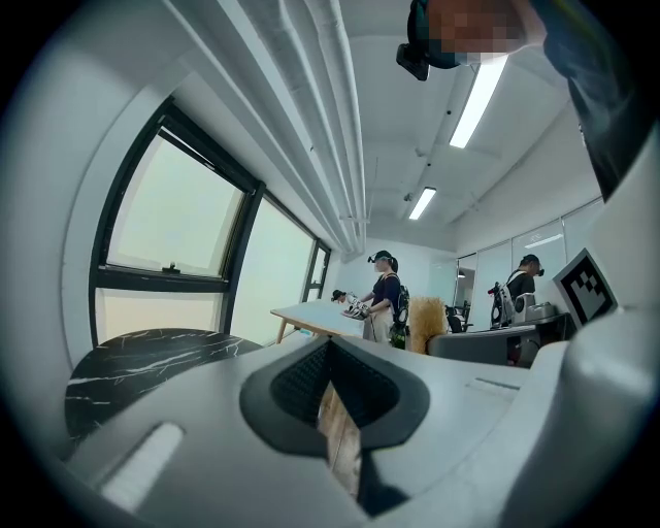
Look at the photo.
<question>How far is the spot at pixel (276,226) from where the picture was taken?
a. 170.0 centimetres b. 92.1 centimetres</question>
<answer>a</answer>
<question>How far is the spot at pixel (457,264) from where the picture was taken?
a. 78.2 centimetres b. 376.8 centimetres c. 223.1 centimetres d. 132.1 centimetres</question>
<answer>b</answer>
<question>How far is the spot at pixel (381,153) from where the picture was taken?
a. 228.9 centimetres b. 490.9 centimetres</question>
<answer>a</answer>
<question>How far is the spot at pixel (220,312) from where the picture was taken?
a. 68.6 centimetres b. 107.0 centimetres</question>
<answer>b</answer>
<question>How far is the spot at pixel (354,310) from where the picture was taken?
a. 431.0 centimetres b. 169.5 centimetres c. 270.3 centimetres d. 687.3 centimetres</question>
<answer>b</answer>
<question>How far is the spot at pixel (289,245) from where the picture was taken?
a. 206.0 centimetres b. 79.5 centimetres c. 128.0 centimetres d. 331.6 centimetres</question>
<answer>a</answer>
